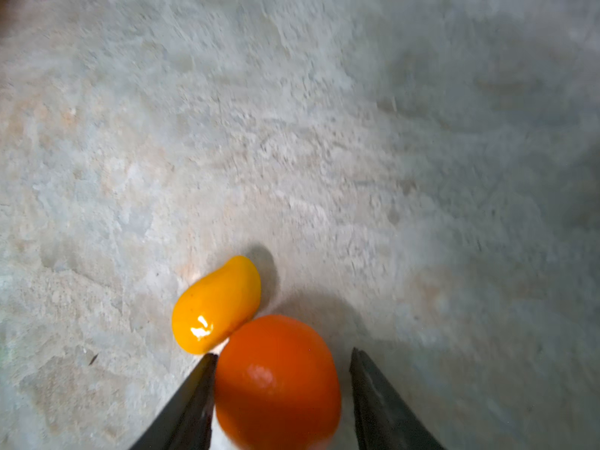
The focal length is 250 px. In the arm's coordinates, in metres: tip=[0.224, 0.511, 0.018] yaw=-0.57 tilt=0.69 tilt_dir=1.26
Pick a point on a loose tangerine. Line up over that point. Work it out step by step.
Loose tangerine: at (273, 385)
Going straight down, the gripper lands at: (279, 367)
Gap right in the picture ≈ 0.003 m
Gap up in the picture ≈ 0.003 m
Picture right, in the arm's axes = (cos(yaw), sin(yaw)) = (cos(-0.57), sin(-0.57)) = (0.842, -0.540)
Picture up, in the arm's axes = (-sin(yaw), cos(yaw)) = (0.540, 0.842)
Move = gap right × picture right + gap up × picture up = 0.003 × (0.842, -0.540) + 0.003 × (0.540, 0.842) = (0.004, 0.001) m
New position = tip + move = (0.224, 0.511) + (0.004, 0.001) = (0.228, 0.512) m
Length of the move = √(0.004² + 0.001²) = 0.004 m
Already lined up (within 0.02 m)? 0.004 < 0.02, so yes
